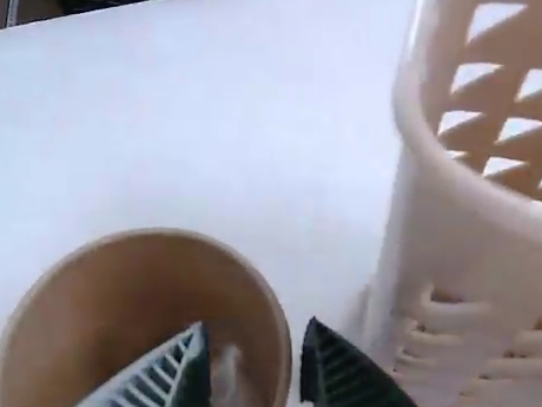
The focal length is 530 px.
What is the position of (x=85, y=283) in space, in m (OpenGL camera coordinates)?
(-0.056, -0.024, -0.155)

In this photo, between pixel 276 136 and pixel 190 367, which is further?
pixel 276 136

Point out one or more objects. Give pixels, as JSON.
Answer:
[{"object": "basket", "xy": [521, 258]}]

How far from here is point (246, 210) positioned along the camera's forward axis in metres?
0.244

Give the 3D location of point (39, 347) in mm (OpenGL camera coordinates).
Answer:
(-66, -41, -146)

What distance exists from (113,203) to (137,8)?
0.138 m

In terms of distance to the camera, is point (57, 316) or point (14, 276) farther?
point (14, 276)

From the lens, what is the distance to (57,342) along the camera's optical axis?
0.502ft

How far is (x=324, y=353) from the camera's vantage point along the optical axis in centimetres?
12.0

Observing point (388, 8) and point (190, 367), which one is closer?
point (190, 367)

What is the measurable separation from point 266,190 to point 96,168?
0.088 metres

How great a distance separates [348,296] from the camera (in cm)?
21.9

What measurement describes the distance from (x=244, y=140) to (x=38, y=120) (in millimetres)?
114

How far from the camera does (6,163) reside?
0.882 feet

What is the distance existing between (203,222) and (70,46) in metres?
0.149

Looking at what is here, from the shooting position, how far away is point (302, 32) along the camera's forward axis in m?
0.304

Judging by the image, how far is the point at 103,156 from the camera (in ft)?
0.877

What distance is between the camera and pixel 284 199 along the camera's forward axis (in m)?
0.246
